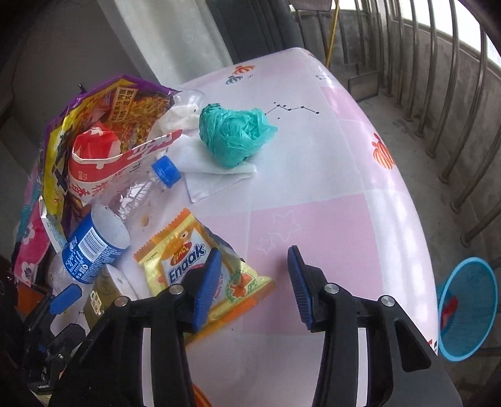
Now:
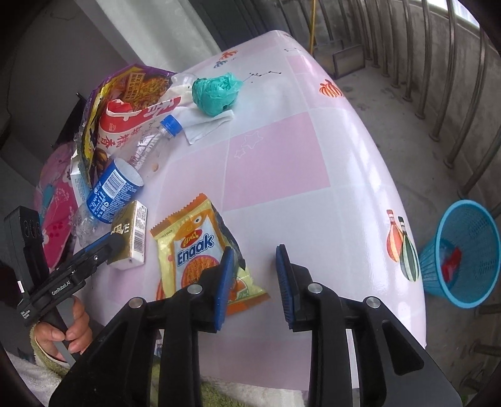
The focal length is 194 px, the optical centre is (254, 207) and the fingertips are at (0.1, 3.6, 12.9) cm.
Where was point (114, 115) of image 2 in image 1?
[83, 161]
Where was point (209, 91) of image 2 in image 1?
[227, 136]
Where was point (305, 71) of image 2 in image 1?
[350, 117]
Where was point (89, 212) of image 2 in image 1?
[66, 268]
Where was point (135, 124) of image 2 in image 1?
[116, 170]
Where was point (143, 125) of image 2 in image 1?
[129, 167]
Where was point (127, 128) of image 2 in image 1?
[104, 176]
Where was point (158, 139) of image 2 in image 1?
[148, 189]
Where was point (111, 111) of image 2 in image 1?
[78, 156]
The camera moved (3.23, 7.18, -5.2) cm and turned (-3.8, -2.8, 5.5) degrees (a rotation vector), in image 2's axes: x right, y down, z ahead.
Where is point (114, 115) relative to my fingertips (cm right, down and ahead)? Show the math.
In image 1: (83, 161)
Lens distortion: too large to triangulate
Estimated depth ≈ 15.3 cm
Right of the camera ≈ -15.4 cm
Down from the camera ≈ -10.1 cm
From the fingertips = (right, down, depth) - fingertips = (-15.4, -10.1, 15.3) - (0.1, 3.6, 12.9) = (-15.5, -13.7, 2.4) cm
Between the fingers? no
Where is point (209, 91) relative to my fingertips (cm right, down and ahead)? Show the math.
In image 1: (227, 136)
Lens distortion: too large to triangulate
Estimated depth ≈ 19.3 cm
Right of the camera ≈ -5.2 cm
Down from the camera ≈ -13.5 cm
From the fingertips = (right, down, depth) - fingertips = (-5.2, -13.5, 19.3) - (0.1, 3.6, 12.9) = (-5.3, -17.1, 6.4) cm
Between the fingers? no
